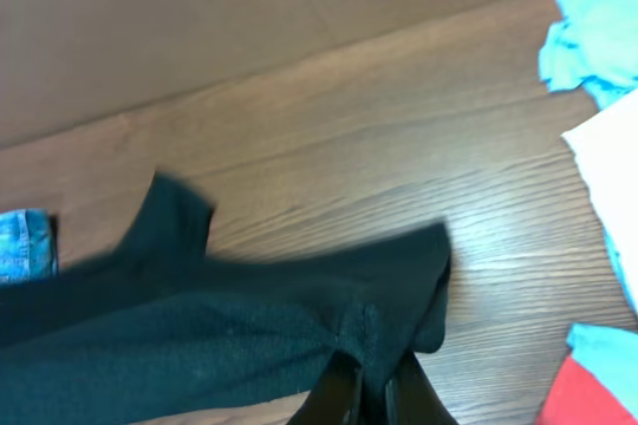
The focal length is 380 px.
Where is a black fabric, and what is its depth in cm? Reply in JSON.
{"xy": [167, 331], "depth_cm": 50.0}
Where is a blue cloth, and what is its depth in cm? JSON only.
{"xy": [27, 261], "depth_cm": 64.4}
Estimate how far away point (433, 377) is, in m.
0.468
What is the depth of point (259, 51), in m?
0.617
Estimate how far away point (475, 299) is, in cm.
47.4
